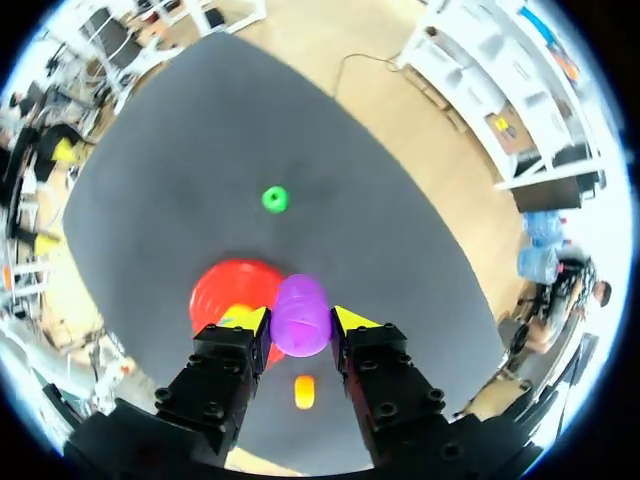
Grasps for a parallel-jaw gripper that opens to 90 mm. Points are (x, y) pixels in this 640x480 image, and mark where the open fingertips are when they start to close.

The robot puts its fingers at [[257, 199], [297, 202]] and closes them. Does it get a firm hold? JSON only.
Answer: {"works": true}

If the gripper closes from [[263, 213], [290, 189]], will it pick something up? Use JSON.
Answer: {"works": true}

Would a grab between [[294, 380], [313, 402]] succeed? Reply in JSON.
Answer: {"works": true}

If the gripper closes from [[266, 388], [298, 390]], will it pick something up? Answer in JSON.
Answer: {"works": false, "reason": "finger_hits_object"}

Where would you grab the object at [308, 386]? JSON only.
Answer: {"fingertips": [[288, 390], [320, 390]]}

